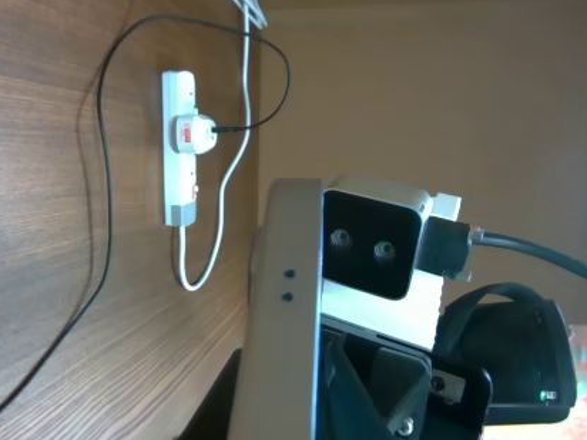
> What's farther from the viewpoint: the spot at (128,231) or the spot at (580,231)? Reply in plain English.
The spot at (580,231) lies farther out.
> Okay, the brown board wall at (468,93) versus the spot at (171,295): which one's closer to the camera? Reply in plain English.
The spot at (171,295) is the nearer one.
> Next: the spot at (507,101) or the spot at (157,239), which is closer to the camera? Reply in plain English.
The spot at (157,239) is nearer.
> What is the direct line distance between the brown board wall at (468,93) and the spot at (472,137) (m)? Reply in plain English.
Around 0.085 meters, point to point.
